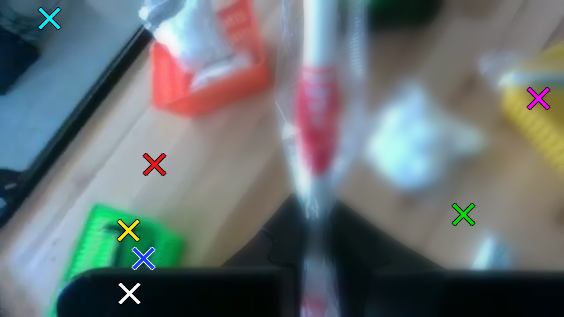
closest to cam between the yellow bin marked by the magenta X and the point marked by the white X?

point marked by the white X

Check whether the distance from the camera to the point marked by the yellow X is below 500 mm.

yes

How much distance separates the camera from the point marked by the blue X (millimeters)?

334

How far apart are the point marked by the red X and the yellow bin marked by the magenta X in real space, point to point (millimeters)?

416

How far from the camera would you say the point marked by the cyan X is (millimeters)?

2142

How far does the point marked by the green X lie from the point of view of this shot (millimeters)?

260

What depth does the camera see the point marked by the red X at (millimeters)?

392

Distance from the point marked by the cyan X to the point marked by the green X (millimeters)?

2931

